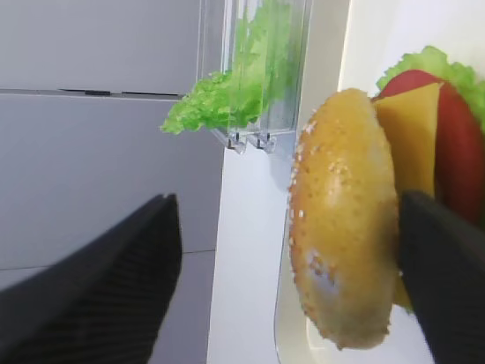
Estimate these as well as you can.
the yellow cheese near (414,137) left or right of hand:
right
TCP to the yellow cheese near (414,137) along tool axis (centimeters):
4.9
